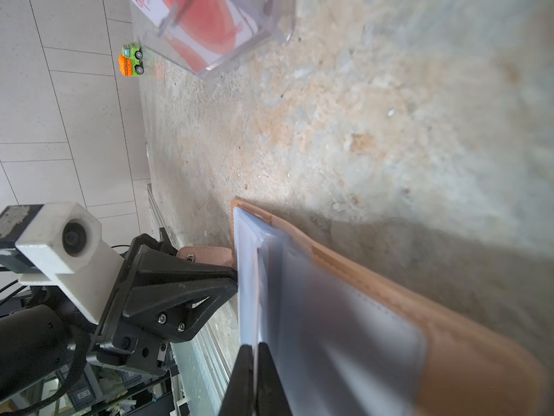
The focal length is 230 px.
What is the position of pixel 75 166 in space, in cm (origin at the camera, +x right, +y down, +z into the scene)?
(-51.5, -9.9, 54.6)

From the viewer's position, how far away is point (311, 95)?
0.326ft

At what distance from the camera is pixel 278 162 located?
12.4cm

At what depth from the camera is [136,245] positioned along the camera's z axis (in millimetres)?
202

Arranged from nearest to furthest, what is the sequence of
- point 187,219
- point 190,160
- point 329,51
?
1. point 329,51
2. point 190,160
3. point 187,219

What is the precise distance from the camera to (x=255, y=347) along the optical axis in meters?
0.095

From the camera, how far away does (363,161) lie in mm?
84

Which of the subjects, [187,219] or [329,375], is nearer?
[329,375]

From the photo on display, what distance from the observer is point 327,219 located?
101 mm

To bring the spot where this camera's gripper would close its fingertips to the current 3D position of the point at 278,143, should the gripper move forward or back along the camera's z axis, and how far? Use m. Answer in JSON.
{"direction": "forward", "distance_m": 0.030}

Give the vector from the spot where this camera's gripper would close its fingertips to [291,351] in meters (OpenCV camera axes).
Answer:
(0.018, 0.017, 0.033)

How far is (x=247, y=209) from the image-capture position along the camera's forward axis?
154mm

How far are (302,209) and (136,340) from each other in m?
0.155

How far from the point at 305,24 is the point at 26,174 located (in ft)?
2.400

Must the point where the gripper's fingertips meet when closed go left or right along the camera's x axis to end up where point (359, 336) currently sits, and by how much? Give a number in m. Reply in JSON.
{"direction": "right", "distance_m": 0.041}

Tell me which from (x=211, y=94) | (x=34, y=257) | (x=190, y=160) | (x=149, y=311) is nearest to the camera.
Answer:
(x=34, y=257)

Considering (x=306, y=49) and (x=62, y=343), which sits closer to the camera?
(x=306, y=49)

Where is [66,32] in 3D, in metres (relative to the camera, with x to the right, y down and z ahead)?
(-0.442, -0.344, 0.461)

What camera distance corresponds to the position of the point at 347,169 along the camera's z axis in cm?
9.0

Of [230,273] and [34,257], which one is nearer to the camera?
[34,257]

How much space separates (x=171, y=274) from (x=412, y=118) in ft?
0.553

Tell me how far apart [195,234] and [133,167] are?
0.462 meters

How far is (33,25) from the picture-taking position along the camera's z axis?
430 mm

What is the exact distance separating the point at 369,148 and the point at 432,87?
0.83 inches

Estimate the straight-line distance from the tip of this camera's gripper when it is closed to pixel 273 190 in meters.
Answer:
0.076

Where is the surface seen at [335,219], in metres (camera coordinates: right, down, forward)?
(0.023, 0.005, 0.098)

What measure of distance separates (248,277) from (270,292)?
0.033m
